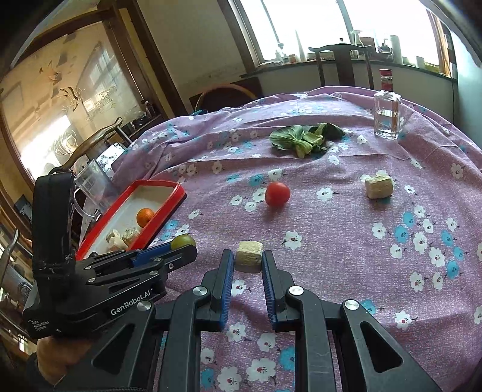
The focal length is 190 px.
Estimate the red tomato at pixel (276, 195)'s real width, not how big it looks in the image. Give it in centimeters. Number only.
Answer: 3.1
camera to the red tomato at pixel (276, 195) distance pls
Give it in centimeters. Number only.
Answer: 22.8
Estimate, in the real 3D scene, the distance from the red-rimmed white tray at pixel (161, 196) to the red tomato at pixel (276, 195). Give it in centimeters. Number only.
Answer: 24.8
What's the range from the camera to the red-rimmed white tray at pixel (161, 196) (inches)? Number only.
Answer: 14.0
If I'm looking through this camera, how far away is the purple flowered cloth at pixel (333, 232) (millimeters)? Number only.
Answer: 189
